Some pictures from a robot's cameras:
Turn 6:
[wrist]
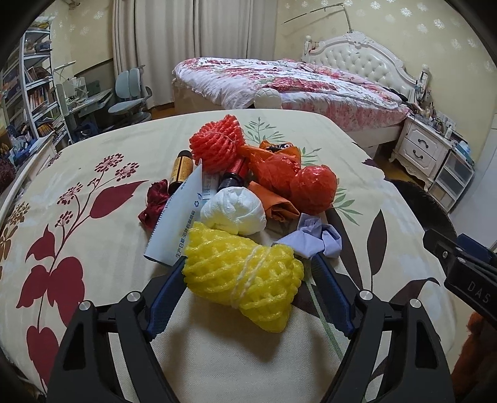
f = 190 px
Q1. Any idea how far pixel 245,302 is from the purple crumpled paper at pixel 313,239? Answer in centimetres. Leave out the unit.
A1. 7.5

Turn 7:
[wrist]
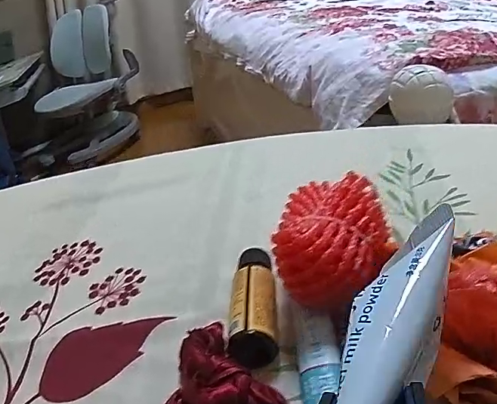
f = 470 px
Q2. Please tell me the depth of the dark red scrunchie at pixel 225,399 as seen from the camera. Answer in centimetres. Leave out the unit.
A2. 17.2

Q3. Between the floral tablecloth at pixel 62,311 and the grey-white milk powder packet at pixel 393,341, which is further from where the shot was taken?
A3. floral tablecloth

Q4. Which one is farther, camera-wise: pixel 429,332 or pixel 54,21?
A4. pixel 54,21

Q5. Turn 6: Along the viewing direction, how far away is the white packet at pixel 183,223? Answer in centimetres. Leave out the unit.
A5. 13.3

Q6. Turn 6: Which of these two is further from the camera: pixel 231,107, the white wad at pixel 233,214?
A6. pixel 231,107

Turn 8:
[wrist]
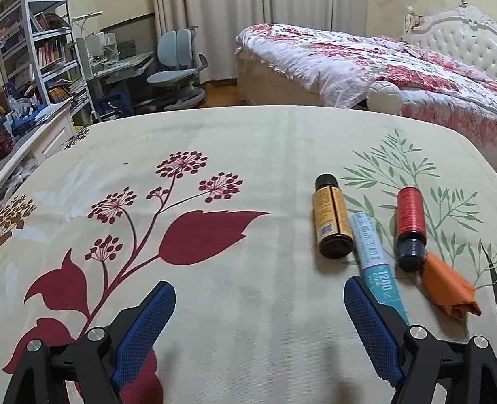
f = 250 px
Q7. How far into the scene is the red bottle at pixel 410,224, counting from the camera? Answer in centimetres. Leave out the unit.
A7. 14.8

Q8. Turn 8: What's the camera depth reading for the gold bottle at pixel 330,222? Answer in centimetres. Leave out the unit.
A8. 15.3

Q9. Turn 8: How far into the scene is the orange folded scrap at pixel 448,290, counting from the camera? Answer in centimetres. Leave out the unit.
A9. 11.0

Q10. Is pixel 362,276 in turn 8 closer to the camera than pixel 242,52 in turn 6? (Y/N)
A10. Y

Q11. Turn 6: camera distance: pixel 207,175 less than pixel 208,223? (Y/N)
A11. N

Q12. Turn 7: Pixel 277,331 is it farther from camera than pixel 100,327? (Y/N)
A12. N

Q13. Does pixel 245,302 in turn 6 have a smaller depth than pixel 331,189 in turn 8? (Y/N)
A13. Y

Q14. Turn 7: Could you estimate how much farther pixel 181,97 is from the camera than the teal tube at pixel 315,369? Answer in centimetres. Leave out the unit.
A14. 272.4

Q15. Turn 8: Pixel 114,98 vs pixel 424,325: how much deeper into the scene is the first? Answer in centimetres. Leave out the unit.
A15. 152.3

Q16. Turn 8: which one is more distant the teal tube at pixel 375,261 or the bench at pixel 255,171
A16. bench

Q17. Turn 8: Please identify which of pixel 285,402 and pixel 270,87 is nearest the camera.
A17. pixel 285,402

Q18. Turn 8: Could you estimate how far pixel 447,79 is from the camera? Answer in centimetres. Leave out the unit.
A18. 67.3

